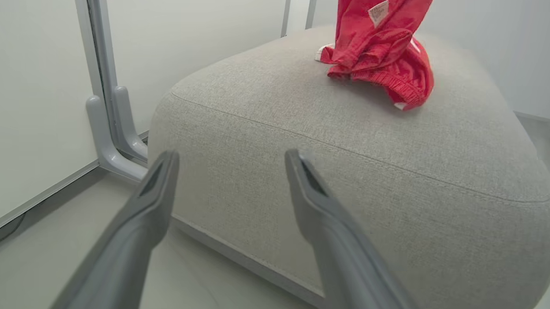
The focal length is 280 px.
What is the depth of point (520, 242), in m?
0.257
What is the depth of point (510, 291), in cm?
26.8
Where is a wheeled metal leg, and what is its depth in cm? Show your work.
Location: (114, 161)
Edge pixels: (87, 111), (130, 178)
Apparent size = √((130 − 87)² + (178 − 111)²) = 80 px
Physical size ≈ 18.6 cm
Distance from the camera = focal length × physical size ÷ apparent size = 280 × 18.6 ÷ 80 = 65.1 cm
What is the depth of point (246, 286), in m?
0.525
